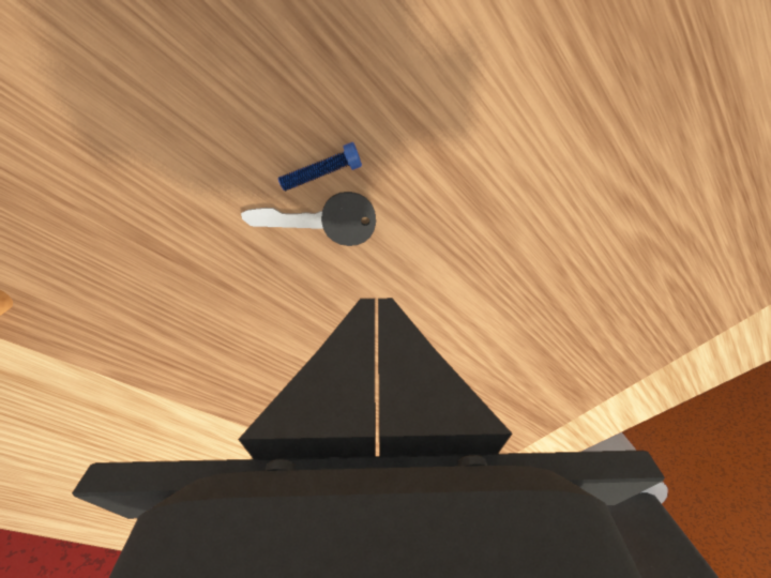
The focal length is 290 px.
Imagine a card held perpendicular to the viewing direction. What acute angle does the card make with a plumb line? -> about 58 deg
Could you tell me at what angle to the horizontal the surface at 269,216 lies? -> about 0 deg
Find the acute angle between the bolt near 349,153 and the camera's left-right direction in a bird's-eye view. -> about 19 deg
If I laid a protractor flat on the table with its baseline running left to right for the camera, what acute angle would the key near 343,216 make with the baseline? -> about 5 deg
